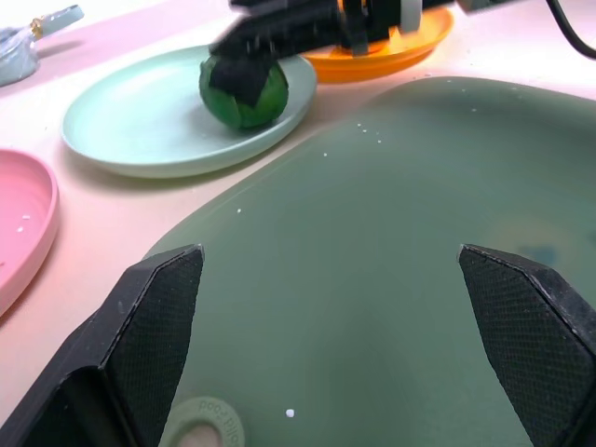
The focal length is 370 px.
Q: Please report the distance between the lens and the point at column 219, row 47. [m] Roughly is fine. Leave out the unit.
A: 0.24
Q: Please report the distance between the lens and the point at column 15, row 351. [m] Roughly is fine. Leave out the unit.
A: 0.17
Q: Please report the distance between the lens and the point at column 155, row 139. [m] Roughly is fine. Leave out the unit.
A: 0.28
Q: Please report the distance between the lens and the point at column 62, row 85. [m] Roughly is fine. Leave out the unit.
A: 0.41
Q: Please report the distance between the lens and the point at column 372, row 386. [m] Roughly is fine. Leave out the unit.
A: 0.13
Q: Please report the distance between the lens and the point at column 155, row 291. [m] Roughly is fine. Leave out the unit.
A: 0.07
